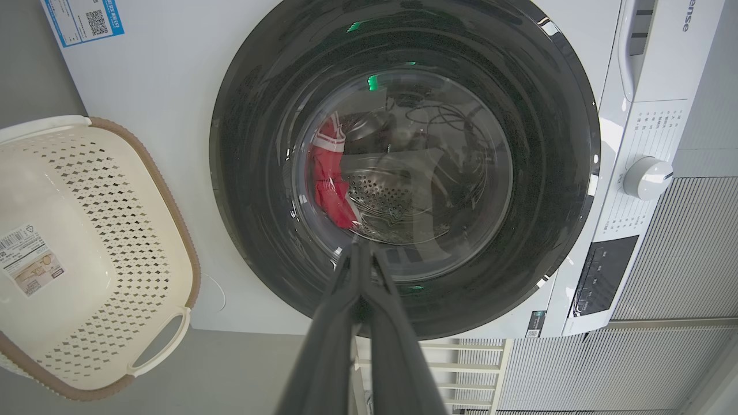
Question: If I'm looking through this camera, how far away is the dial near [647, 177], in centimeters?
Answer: 33.3 centimeters

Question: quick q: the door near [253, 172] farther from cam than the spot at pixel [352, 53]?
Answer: yes

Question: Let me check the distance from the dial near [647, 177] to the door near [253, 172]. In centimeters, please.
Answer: 48.4 centimeters

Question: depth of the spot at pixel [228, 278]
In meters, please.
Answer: 0.502 meters

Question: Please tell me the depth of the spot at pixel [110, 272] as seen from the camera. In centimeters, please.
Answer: 41.6 centimeters

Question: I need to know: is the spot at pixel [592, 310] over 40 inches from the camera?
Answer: no

